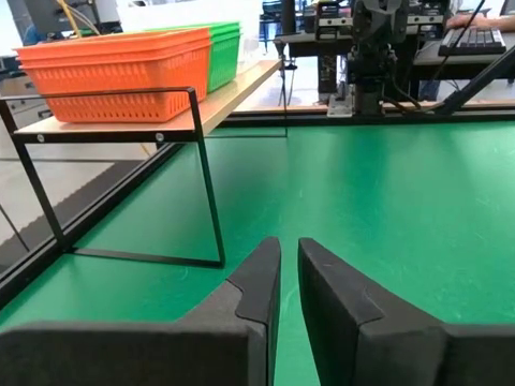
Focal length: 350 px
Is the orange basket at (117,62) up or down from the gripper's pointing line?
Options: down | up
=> up
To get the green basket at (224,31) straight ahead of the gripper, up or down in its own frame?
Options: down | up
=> up
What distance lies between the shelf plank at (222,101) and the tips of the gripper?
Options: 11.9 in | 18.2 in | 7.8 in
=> 11.9 in
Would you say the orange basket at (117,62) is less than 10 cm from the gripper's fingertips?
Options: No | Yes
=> No
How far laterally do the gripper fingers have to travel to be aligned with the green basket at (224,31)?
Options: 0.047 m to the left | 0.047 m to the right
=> 0.047 m to the left
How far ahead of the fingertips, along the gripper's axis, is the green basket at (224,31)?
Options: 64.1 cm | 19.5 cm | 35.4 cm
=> 35.4 cm
